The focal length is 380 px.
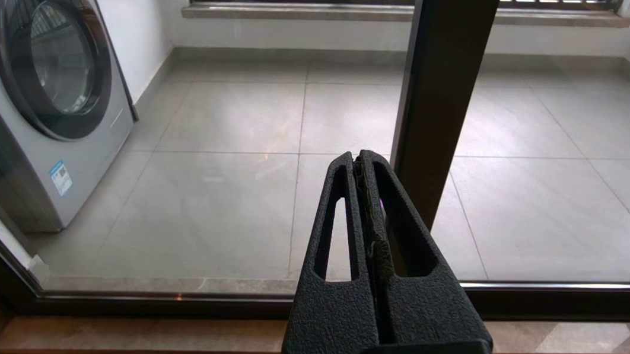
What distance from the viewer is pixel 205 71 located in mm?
2037

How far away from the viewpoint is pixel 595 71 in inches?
75.65

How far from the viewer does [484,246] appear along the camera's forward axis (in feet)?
4.084

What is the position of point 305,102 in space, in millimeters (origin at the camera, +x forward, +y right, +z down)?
(1825, -49, -353)

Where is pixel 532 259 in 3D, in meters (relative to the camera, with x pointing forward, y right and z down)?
(1.210, 0.697, 0.266)

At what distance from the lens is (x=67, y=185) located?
122.6cm

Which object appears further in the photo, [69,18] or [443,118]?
[69,18]

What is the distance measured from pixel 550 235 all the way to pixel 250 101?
1.362m

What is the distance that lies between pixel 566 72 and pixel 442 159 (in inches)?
69.19

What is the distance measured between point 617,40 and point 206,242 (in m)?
2.181

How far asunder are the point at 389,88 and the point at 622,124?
3.439 ft

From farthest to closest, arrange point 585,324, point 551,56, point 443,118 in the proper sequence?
point 551,56, point 585,324, point 443,118

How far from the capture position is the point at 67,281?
1.126m

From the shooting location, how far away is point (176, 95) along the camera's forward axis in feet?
6.161

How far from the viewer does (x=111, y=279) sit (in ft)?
3.726

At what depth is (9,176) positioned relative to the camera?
42.82 inches

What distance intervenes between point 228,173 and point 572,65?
1.851m

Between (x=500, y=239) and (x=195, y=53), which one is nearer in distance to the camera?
(x=500, y=239)

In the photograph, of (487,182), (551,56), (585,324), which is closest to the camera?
(585,324)

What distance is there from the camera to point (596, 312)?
3.542 feet

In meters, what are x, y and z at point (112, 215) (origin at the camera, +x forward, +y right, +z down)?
(1.321, -0.695, 0.132)

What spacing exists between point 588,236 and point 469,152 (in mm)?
524

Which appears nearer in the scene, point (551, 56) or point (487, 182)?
point (487, 182)
